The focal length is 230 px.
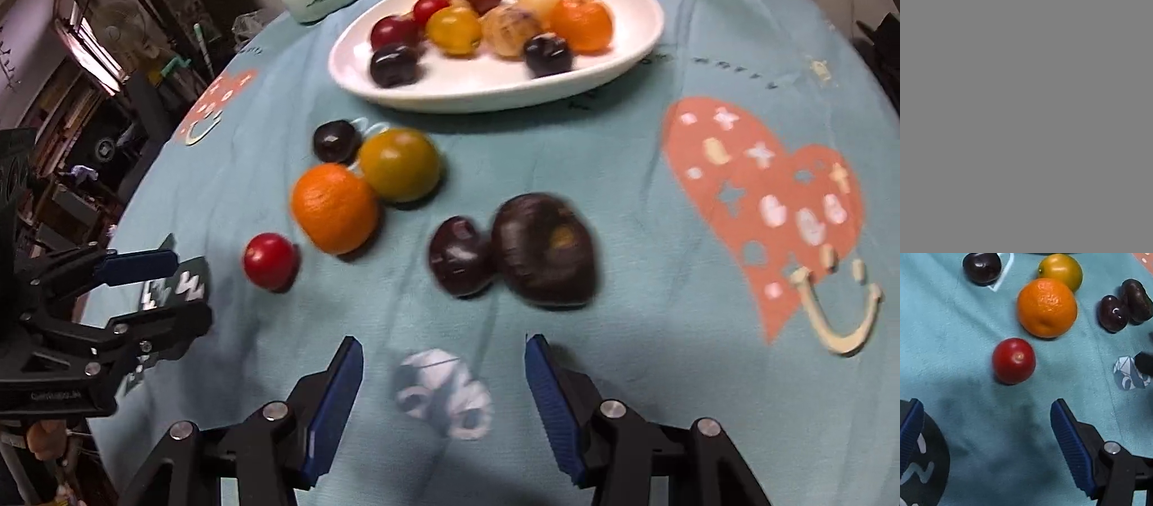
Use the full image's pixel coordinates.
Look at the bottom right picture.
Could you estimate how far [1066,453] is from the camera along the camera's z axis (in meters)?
0.102

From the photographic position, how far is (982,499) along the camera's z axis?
0.470ft

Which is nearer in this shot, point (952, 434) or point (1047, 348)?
point (952, 434)

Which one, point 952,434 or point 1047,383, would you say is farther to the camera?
point 1047,383

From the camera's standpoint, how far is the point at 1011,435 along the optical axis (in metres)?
0.159

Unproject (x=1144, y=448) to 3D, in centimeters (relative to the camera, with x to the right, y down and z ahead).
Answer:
(10.9, 6.6, 18.4)

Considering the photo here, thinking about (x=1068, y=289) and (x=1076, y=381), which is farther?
(x=1076, y=381)

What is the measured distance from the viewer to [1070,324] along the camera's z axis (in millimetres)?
164

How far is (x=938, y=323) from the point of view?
0.533 feet

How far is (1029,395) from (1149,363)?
9.5 centimetres

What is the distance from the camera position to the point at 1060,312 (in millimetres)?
153

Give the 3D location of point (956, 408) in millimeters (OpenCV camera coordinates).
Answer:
(-47, 21, 153)

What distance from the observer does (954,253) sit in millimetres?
179

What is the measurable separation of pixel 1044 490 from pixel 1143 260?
0.923ft

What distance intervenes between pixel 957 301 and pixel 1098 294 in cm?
13.4

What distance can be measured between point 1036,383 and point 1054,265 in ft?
0.309

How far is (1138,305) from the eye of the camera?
187 mm
